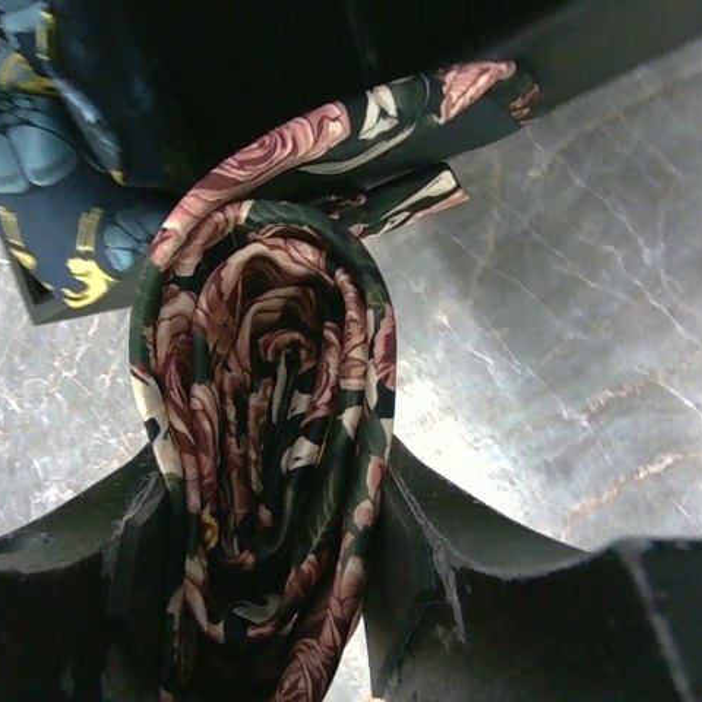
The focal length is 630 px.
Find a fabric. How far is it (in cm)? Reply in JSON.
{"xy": [262, 315], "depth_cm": 12.1}
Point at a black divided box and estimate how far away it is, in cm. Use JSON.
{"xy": [237, 40], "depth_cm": 20.3}
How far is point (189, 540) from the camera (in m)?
0.101
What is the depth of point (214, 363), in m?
0.112
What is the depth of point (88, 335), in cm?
33.8
